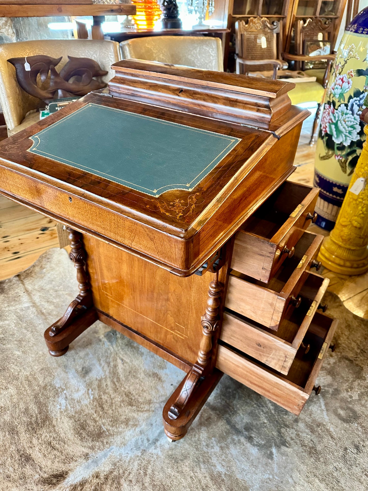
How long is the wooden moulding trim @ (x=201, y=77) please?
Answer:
44 cm
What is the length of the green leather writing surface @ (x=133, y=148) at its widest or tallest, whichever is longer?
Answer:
41 cm
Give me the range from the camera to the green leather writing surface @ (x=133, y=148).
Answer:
106 cm
